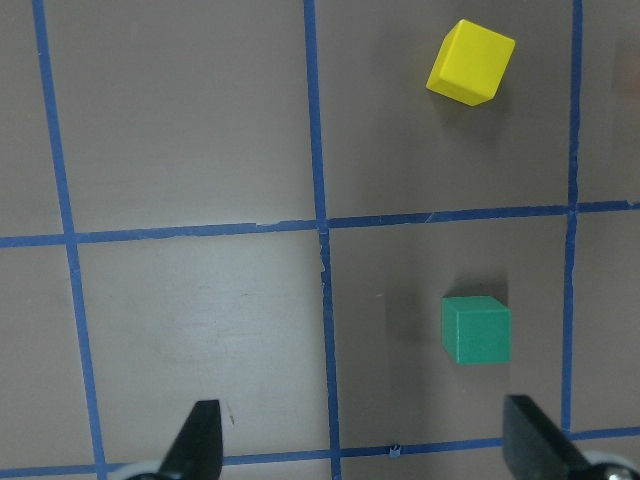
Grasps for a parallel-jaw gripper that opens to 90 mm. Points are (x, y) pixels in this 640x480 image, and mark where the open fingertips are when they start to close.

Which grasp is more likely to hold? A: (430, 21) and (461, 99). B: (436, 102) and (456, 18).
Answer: B

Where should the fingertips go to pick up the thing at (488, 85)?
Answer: [[427, 51], [501, 83]]

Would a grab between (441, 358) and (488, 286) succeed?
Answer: Yes

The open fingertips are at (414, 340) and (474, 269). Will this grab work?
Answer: No

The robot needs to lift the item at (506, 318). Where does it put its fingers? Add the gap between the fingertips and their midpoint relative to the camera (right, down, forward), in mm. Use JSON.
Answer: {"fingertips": [[444, 362], [501, 290]], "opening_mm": 88, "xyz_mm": [143, 80, 441]}

